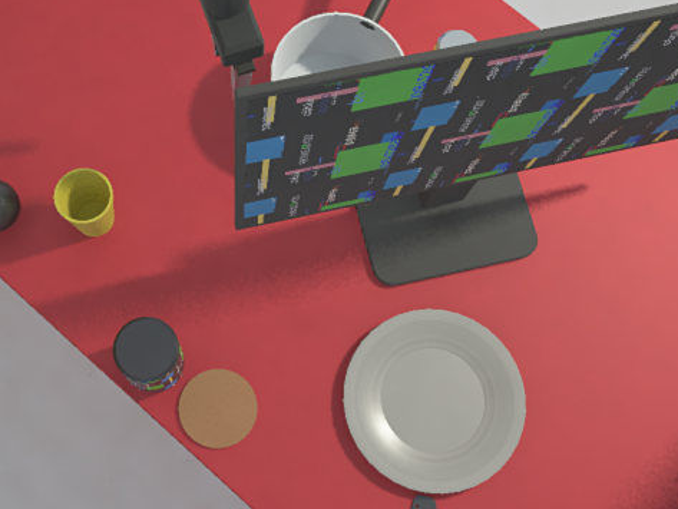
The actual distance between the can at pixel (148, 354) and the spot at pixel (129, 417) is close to 0.987 metres.
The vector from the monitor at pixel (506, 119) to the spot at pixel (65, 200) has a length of 0.526 metres.
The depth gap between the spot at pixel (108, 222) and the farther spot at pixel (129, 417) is 0.811 metres.
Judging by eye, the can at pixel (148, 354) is 0.932 metres from the camera.
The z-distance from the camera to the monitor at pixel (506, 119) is 0.854 metres.
